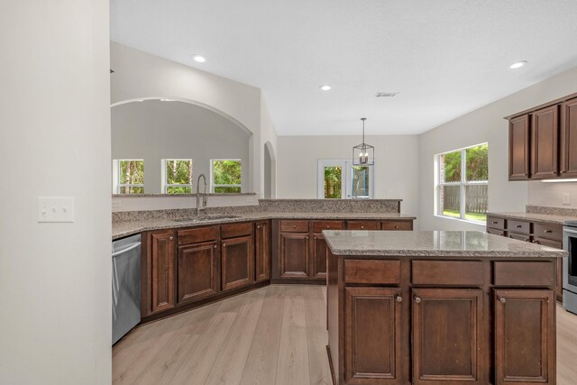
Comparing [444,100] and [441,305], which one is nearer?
[441,305]

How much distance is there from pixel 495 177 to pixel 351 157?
12.0ft

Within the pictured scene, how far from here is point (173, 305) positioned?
2773 millimetres

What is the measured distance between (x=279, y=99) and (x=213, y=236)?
9.33 ft

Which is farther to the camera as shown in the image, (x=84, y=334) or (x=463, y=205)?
(x=463, y=205)

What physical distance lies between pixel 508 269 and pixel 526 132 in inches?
123

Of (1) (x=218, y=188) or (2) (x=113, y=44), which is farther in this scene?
(1) (x=218, y=188)

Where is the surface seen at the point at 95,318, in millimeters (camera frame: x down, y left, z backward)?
(642, 983, -1536)

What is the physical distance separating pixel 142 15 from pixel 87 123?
1651 millimetres

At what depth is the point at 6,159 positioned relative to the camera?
140cm

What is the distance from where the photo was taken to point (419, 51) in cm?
325

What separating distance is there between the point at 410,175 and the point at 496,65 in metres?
4.63

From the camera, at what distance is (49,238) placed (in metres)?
1.45

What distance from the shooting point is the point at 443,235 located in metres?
2.03

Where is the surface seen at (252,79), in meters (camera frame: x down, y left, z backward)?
(-1.53, 0.48, -4.09)

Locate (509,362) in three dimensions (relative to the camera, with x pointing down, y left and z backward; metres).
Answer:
(0.88, -1.15, -1.56)

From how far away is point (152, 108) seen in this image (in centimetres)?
691

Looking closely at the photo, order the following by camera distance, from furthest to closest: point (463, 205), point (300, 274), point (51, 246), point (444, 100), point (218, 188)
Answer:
point (218, 188)
point (463, 205)
point (444, 100)
point (300, 274)
point (51, 246)

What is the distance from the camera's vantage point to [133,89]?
3.21m

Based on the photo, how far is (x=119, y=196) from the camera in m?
3.01

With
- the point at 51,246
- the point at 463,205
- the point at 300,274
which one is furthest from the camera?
the point at 463,205

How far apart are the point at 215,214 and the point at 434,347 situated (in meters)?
2.85

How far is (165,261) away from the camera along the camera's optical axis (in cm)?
270
